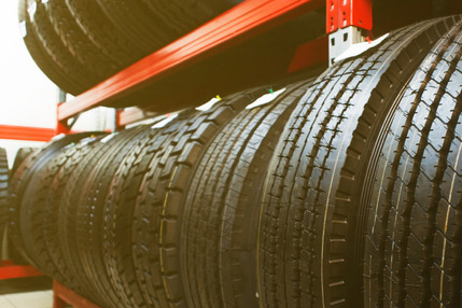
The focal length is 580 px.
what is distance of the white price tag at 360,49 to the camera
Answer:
I'd say 1.71 m.
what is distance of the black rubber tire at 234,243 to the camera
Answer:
I'd say 1.78 m.
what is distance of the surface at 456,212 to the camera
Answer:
I'd say 1.15 m.
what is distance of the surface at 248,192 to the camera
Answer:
I'd say 1.83 m.
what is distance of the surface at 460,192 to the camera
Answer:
I'd say 1.15 m.
